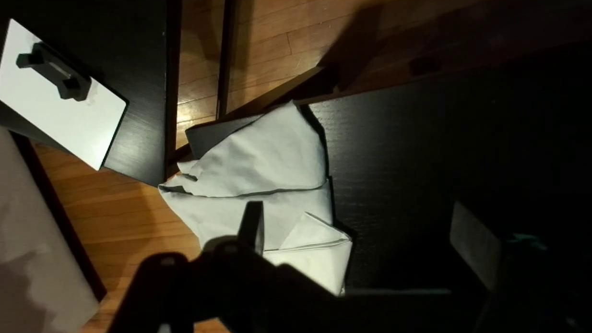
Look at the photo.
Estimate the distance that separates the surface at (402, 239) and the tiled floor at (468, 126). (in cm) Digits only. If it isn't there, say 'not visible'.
not visible
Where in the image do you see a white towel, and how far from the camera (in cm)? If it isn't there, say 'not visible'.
(273, 156), 38.0 centimeters
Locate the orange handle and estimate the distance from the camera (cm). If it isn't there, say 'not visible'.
not visible
